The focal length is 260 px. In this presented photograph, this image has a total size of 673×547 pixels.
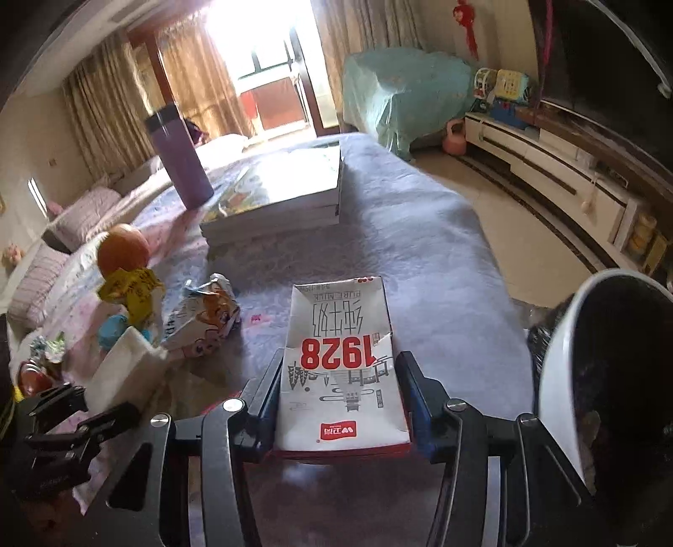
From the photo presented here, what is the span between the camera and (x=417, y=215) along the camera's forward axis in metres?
0.194

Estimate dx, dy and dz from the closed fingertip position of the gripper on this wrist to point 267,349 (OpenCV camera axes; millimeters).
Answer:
(-43, -2, 11)

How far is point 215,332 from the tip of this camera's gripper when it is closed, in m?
0.079

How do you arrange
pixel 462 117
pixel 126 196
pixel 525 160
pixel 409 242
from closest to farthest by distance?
pixel 409 242 < pixel 525 160 < pixel 462 117 < pixel 126 196

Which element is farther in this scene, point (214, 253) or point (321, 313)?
point (214, 253)

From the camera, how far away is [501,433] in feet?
0.202

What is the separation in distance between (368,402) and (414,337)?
49 millimetres

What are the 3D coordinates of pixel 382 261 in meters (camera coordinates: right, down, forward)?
(0.027, -0.018, 0.170)

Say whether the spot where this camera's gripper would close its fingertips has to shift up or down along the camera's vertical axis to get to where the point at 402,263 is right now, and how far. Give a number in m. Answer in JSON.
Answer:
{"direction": "up", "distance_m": 0.053}

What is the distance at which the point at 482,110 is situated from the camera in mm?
1035

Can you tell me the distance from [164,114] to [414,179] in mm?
359

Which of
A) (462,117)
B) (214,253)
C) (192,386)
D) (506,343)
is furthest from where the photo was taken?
(462,117)

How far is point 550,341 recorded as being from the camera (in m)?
0.108

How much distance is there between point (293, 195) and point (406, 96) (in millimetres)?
1347

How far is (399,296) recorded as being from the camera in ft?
0.475

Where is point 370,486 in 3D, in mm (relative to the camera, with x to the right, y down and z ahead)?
(12, 79, 82)

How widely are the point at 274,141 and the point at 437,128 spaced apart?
1997 millimetres

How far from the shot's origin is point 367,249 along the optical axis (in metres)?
0.183

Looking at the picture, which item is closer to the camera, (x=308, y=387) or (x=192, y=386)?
(x=308, y=387)

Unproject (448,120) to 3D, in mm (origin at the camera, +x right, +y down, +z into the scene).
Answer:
(617, -966, 1172)

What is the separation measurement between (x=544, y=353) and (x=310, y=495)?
136 mm

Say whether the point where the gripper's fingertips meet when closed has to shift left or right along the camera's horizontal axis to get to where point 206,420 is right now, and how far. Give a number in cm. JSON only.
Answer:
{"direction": "left", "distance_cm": 4.3}

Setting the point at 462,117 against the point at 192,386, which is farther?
the point at 462,117

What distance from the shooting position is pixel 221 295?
5.86 inches

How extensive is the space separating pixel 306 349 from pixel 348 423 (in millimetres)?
36

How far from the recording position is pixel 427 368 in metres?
0.110

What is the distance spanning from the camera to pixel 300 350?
0.341 ft
